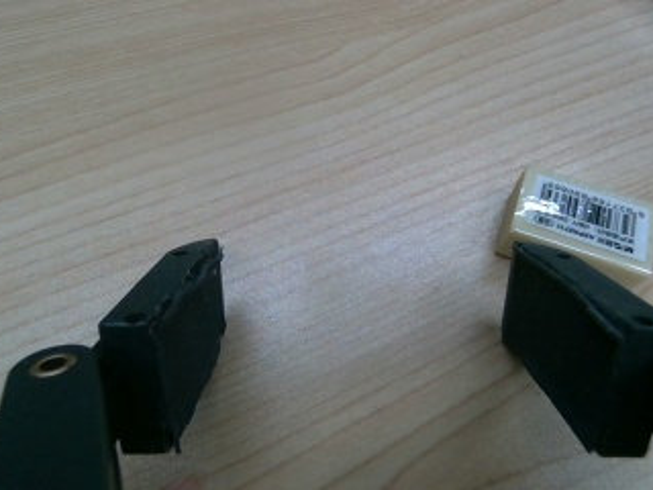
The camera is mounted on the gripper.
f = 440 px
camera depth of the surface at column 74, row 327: 11 cm
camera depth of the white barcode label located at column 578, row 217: 11 cm
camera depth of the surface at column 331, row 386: 10 cm
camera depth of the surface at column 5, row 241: 12 cm
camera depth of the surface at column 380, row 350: 10 cm
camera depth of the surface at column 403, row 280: 11 cm
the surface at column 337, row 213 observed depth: 12 cm
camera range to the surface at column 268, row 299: 11 cm
